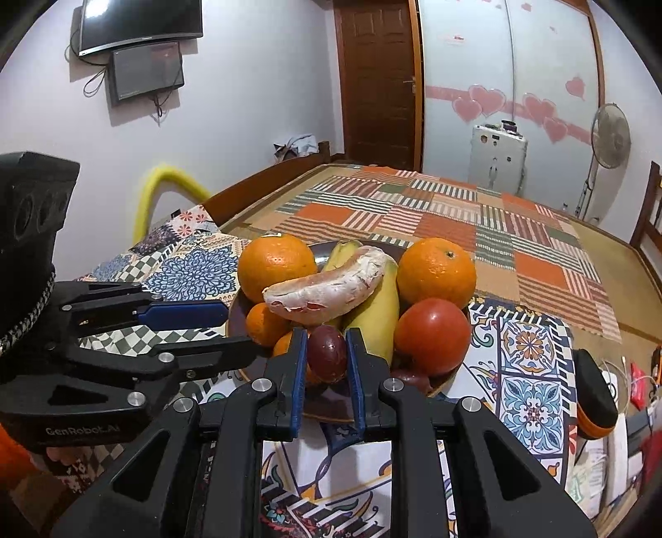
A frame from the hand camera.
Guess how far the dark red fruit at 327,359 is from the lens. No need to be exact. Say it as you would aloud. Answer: four inches
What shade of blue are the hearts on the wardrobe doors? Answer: They are pink, not blue.
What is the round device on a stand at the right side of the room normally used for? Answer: It is a fan, used to blow air and cool people down.
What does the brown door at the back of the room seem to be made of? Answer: Wood
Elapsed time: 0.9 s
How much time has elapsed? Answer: 0.9 seconds
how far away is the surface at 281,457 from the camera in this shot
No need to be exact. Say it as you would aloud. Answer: five inches
